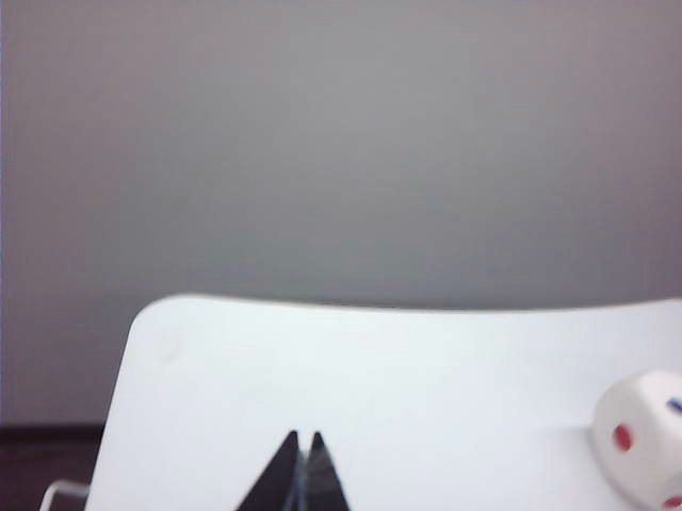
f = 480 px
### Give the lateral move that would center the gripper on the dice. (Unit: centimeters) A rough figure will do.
For the dice: 22 cm to the right.

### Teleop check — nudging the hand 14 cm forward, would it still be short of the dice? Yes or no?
Yes

